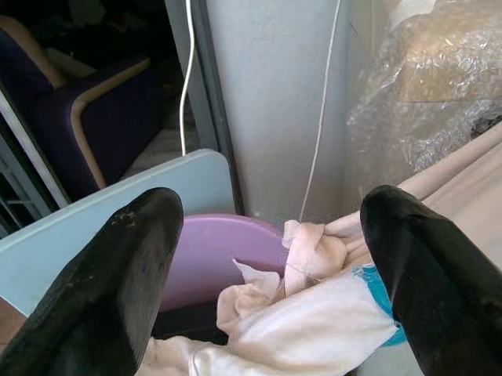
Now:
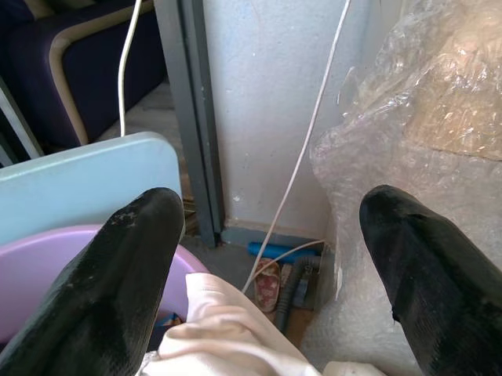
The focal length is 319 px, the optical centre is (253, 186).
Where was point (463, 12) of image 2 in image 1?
[412, 37]
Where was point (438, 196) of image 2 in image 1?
[420, 127]
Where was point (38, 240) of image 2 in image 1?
hidden
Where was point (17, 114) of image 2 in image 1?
[50, 171]
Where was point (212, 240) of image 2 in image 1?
hidden
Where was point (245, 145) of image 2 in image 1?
[259, 163]
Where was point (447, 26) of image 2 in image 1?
[406, 44]
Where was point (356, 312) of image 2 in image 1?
hidden
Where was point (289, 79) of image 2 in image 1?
[289, 103]
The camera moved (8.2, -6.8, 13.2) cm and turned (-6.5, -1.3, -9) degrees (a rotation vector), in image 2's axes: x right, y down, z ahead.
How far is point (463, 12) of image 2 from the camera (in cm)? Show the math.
Match in image 1: (412, 37)
Lens distortion: small
Corrected for the turn = (412, 37) rotated by (6.5, 1.3, 9) degrees = (457, 18)
Disparity in x = 457 − 463 = -6 px, too small to triangulate
Estimated depth ≈ 12.8 cm
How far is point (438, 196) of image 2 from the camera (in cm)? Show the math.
Match in image 1: (420, 127)
Lens distortion: small
Corrected for the turn = (420, 127) rotated by (6.5, 1.3, 9) degrees = (444, 117)
Disparity in y = 117 − 196 = -79 px
Pixels from centre = 117 − 186 = -69 px
Depth = (focal length × move down − pixels from centre × move ahead) ÷ disparity = (319 × (-6.8) − (-69) × 13.2) ÷ (-79) = (-2169.2 − (-910.8)) ÷ (-79) = -1258.4 ÷ (-79) = 15.9 cm
